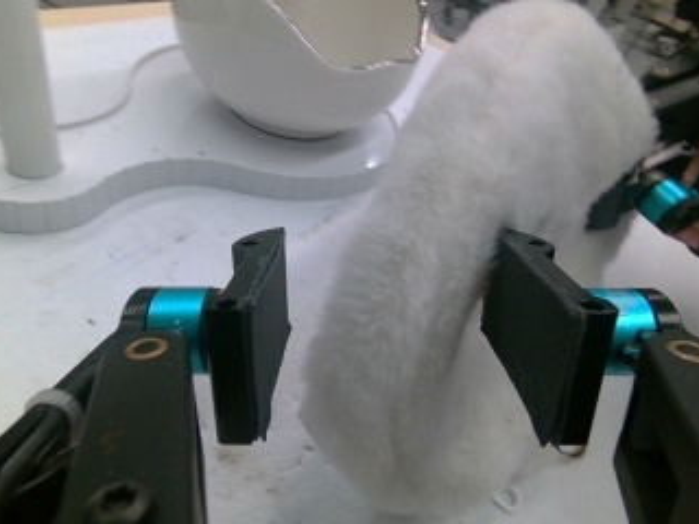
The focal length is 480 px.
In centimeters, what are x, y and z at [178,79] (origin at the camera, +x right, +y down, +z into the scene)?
(-10.5, -11.2, 28.9)

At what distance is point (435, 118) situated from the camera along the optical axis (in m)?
0.114

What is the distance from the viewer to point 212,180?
242mm

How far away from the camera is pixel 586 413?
0.079 meters

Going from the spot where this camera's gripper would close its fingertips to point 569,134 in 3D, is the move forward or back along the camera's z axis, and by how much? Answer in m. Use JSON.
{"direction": "forward", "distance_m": 0.026}

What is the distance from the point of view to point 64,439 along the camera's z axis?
64mm

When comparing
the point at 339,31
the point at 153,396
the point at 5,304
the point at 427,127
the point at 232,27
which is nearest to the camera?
the point at 153,396

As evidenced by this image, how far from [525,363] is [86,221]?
0.619 ft

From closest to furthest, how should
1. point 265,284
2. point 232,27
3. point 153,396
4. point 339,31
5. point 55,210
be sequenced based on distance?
point 153,396 < point 265,284 < point 55,210 < point 232,27 < point 339,31

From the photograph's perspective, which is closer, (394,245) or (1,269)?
(394,245)

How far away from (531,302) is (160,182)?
0.195 metres

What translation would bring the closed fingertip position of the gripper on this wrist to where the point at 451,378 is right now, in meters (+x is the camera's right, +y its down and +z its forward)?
(0.019, 0.024, 0.014)

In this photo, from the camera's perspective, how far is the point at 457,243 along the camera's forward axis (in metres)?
0.112

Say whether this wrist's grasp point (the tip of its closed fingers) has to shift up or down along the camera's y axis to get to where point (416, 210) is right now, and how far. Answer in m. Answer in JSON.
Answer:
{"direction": "up", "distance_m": 0.020}

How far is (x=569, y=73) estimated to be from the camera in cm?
13.6

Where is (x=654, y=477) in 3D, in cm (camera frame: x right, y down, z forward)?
(4.4, 3.1, 6.8)

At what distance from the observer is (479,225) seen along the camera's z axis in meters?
0.109

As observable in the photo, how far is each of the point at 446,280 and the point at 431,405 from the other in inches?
1.53

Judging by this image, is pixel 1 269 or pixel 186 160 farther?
pixel 186 160

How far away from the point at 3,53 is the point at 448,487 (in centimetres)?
20.6

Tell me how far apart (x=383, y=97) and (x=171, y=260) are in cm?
13.6

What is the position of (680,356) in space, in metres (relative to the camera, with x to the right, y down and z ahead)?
(0.047, 0.014, 0.068)

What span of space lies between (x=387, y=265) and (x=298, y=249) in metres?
0.114

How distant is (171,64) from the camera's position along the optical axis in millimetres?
302

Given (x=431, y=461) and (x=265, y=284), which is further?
(x=431, y=461)

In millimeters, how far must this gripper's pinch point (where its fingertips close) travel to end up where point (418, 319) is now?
12

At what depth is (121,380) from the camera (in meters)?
0.062
